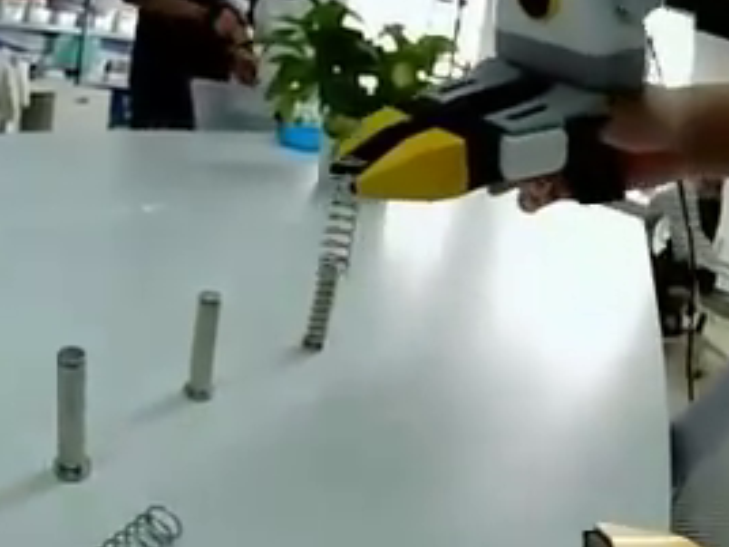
[request] Give me the direct distance from the spot at pixel (34,229) to the spot at pixel (251,458). (Unit: cm)
[reply] 35.9 cm
[request] Estimate the distance between the camera and the spot at pixel (251,458). (Unit: cm)
[reply] Estimated at 25.6 cm.
[request] Distance from the spot at pixel (542,53) to the spot at pixel (107,434)? (Unit: cm)
[reply] Best guess: 28.5 cm.
[request] What's the range from the camera to the spot at pixel (542,53)? (Unit: cm)
[reply] Roughly 27.2 cm from the viewpoint.
[request] Give me the range from the camera to the spot at pixel (379,9). (Unit: cm)
[reply] Depth: 526.7 cm.
[request] What's the z-distance of the spot at pixel (96,491) from the camera? (Unit: cm)
[reply] I'd say 20.4 cm.
[request] depth of the spot at pixel (34,229)
(Unit: cm)
[reply] 47.2 cm or so.
